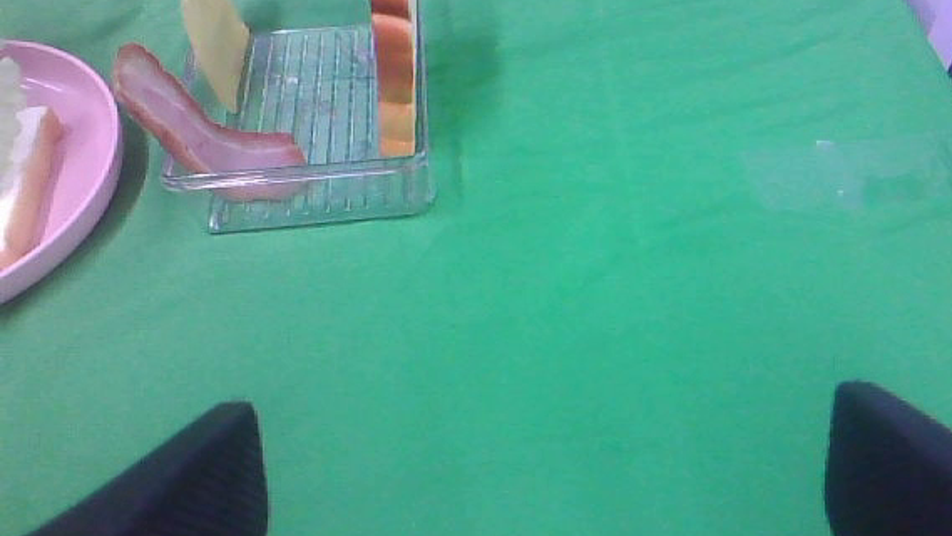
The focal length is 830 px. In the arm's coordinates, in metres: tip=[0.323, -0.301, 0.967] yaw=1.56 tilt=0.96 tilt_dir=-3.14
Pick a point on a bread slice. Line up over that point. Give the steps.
Bread slice: at (27, 171)
Spot straight below the gripper: below the image
Offset right in the image ~ -0.271 m
Offset up in the image ~ 0.243 m
Image right, in the arm's axes = (cos(yaw), sin(yaw)) = (cos(1.56), sin(1.56)) = (0.011, 1.000)
Image up, in the arm's axes = (-sin(yaw), cos(yaw)) = (-1.000, 0.011)
Move = offset right * image right + offset up * image up = -0.271 * (0.011, 1.000) + 0.243 * (-1.000, 0.011) = (-0.246, -0.268) m
New position = tip + move = (0.323, -0.301) + (-0.246, -0.268) = (0.077, -0.569) m
Length of the move = sqrt((-0.246)**2 + (-0.268)**2) = 0.364 m
Lined up before the move (within 0.02 m)? 0.364 >= 0.02, so no
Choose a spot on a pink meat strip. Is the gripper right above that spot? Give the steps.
Pink meat strip: at (154, 96)
Spot straight below the gripper: below the image
Offset right in the image ~ -0.186 m
Offset up in the image ~ 0.250 m
Image right, in the arm's axes = (cos(yaw), sin(yaw)) = (cos(1.56), sin(1.56)) = (0.011, 1.000)
Image up, in the arm's axes = (-sin(yaw), cos(yaw)) = (-1.000, 0.011)
Move = offset right * image right + offset up * image up = -0.186 * (0.011, 1.000) + 0.250 * (-1.000, 0.011) = (-0.252, -0.183) m
New position = tip + move = (0.323, -0.301) + (-0.252, -0.183) = (0.071, -0.484) m
Length of the move = sqrt((-0.252)**2 + (-0.183)**2) = 0.311 m
Lined up (within 0.02 m)? 0.311 >= 0.02, so no
